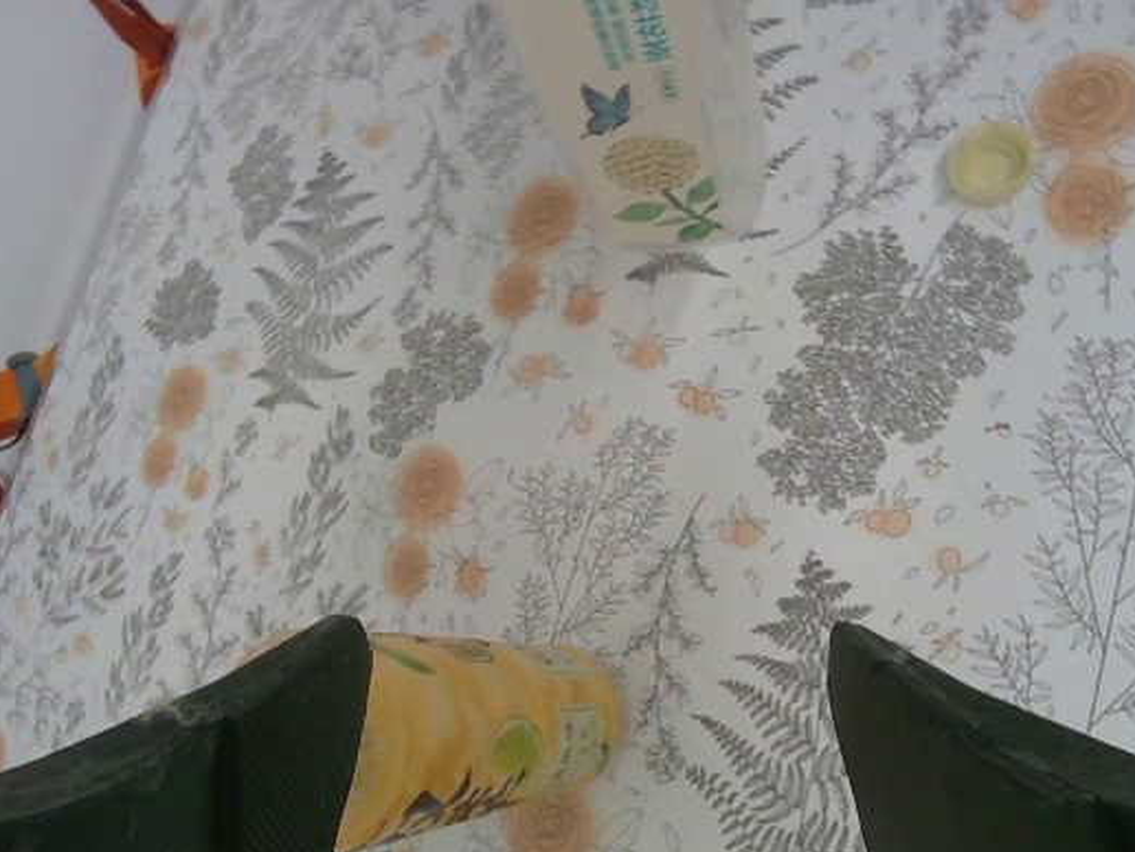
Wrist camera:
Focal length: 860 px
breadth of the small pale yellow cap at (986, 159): 0.033 metres.
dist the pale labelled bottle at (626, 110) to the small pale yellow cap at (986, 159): 0.184 metres.
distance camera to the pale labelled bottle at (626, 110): 0.241 metres.
